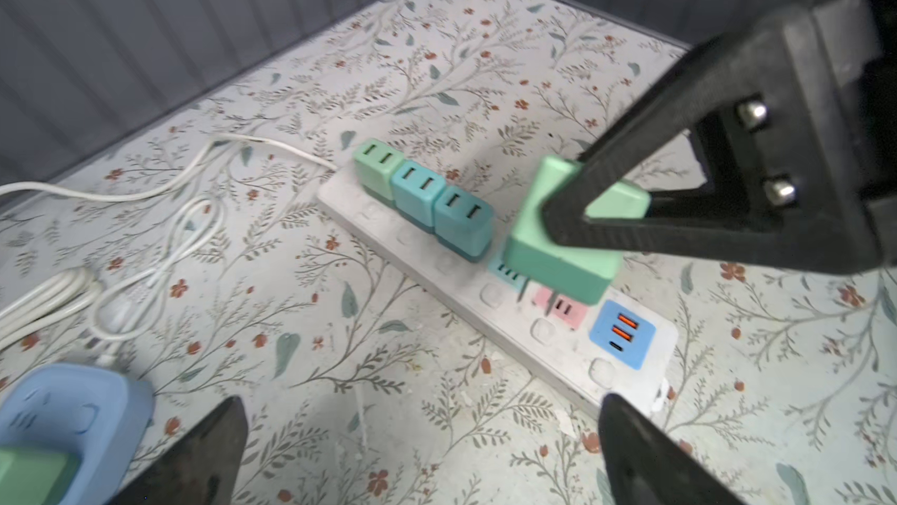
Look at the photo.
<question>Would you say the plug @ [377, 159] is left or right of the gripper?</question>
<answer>Should be left.</answer>
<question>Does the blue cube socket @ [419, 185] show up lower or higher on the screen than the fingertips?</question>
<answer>The blue cube socket @ [419, 185] is higher in the picture.</answer>
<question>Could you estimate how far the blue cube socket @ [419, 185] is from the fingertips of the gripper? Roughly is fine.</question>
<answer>About 7 inches.</answer>
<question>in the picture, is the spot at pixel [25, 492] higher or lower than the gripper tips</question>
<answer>In the picture, the spot at pixel [25, 492] appears lower than the gripper tips.</answer>
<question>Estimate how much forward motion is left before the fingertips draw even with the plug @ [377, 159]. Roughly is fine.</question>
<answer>8 inches.</answer>
